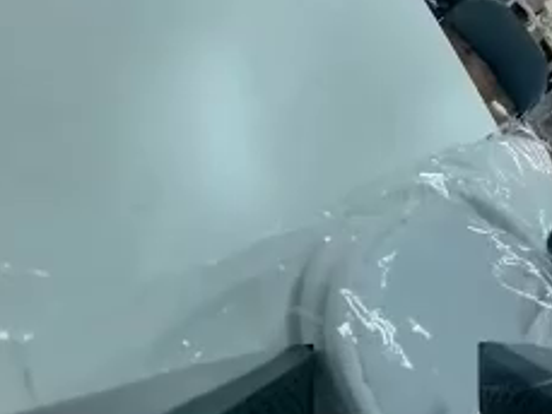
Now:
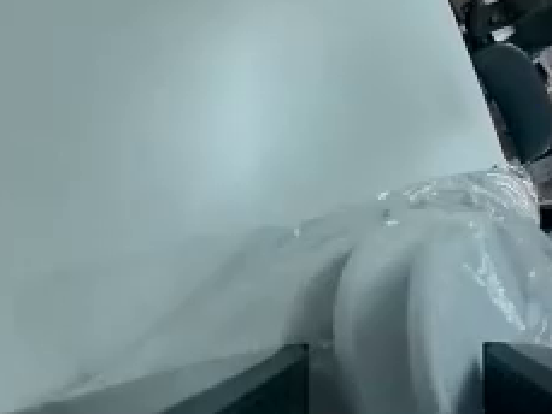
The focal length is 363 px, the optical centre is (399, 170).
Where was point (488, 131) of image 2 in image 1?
[473, 98]
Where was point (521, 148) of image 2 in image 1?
[514, 95]
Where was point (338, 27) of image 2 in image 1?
[278, 47]
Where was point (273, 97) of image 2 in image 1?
[213, 167]
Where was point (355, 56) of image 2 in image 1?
[305, 75]
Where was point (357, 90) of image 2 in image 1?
[315, 115]
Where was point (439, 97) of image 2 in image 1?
[414, 85]
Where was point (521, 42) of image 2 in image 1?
out of view
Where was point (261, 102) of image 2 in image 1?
[199, 180]
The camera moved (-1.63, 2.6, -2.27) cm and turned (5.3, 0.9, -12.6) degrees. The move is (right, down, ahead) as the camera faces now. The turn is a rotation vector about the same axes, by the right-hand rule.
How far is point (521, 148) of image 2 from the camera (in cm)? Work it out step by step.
In image 1: (514, 95)
Lens distortion: small
Corrected for the turn = (514, 95) rotated by (-5.3, -0.9, 12.6) degrees = (516, 155)
Shift in y = 155 - 148 = 7 px, too small to triangulate
Depth: about 124.5 cm
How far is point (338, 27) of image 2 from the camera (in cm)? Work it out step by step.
In image 1: (278, 47)
Lens distortion: too large to triangulate
Depth: about 21.4 cm
